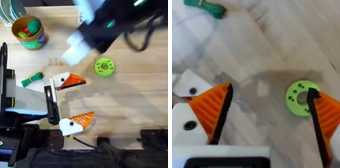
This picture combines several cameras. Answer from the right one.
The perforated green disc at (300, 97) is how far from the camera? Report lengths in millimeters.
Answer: Approximately 426 millimeters.
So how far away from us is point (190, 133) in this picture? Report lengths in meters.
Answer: Looks like 0.147 meters.
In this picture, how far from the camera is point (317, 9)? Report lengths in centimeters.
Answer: I'd estimate 41.1 centimeters.
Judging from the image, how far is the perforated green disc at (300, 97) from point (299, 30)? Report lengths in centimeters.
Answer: About 17.0 centimeters, straight-line.
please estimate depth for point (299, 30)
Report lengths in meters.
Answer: I'd say 0.418 meters.
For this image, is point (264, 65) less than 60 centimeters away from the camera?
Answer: yep
